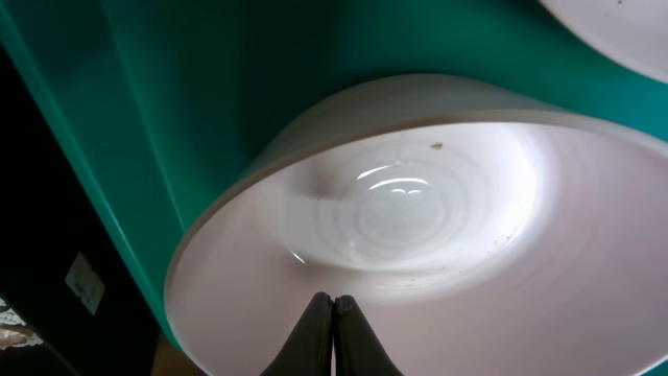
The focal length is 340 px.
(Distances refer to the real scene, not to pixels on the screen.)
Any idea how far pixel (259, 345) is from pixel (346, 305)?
approx. 4.3 cm
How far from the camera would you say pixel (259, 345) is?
approx. 10.9 cm
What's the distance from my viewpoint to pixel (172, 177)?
approx. 11.2 cm
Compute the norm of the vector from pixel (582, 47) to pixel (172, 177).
approx. 12.4 cm
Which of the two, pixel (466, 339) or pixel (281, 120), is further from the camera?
pixel (466, 339)
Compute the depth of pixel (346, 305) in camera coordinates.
approx. 8.4 cm
